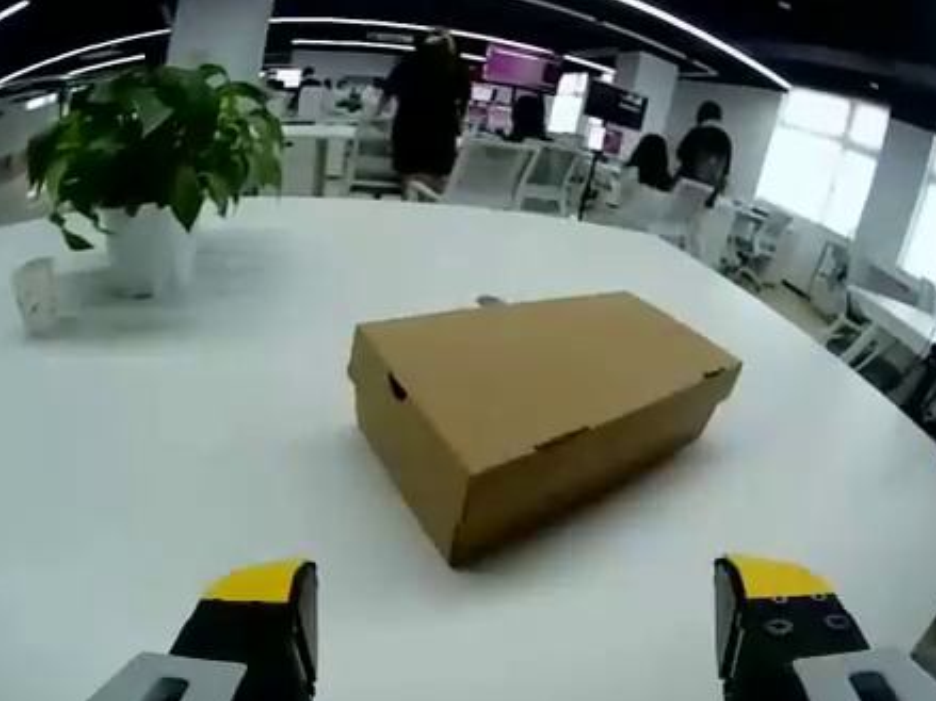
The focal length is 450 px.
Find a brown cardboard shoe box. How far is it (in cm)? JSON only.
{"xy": [510, 412], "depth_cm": 25.1}
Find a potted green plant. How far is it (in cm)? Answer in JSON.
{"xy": [158, 169], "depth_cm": 32.4}
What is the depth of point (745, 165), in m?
5.21
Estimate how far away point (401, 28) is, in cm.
491.3
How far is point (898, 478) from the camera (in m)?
0.42
